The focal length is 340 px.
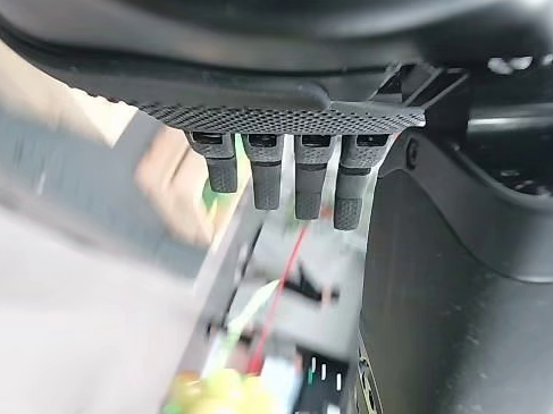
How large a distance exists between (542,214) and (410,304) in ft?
0.101

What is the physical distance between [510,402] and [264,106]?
71 millimetres

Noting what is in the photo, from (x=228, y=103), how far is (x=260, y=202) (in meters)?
0.126

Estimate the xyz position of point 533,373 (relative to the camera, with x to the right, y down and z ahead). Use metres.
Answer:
(0.045, 0.029, 0.058)

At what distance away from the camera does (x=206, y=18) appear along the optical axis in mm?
48

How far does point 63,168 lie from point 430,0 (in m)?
0.591

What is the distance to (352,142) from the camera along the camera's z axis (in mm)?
132

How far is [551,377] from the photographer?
0.058 meters

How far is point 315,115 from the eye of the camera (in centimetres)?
8.9

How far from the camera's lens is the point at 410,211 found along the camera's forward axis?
68 mm

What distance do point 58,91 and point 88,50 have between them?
0.333m

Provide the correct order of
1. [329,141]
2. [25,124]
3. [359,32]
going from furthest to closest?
1. [25,124]
2. [329,141]
3. [359,32]

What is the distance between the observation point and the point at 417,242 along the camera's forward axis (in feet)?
0.217

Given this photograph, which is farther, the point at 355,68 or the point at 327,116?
the point at 327,116

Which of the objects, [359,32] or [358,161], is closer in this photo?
[359,32]

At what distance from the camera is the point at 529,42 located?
4.7 centimetres

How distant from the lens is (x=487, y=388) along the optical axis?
0.197 feet

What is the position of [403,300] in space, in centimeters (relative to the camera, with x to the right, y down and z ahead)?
(2.7, 2.0, 7.2)

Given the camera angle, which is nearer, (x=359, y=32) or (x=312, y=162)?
(x=359, y=32)

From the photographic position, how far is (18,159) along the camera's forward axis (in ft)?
1.475

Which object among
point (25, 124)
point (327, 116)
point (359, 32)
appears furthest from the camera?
point (25, 124)

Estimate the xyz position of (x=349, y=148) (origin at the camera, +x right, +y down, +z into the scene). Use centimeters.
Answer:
(2.9, -2.3, 13.9)

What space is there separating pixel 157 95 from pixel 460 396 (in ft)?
0.256
